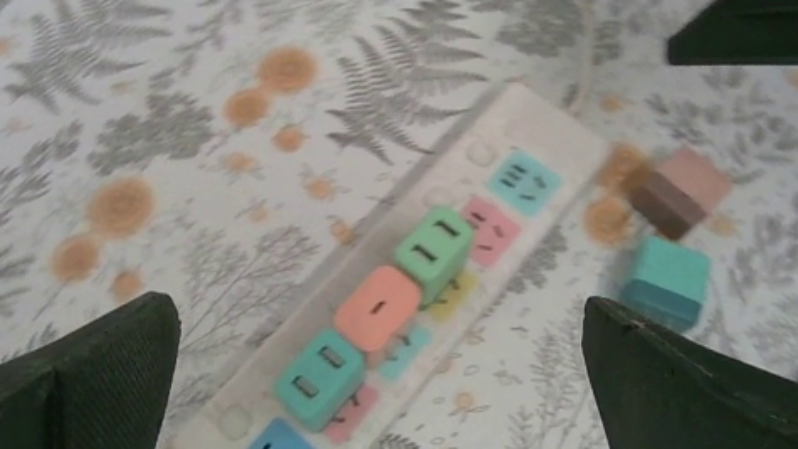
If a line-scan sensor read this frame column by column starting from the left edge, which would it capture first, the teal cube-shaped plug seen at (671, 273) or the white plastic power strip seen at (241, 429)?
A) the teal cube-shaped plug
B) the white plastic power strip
B) the white plastic power strip

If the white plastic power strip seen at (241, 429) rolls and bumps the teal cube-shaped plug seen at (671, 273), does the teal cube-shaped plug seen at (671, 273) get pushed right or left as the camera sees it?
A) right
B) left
A) right

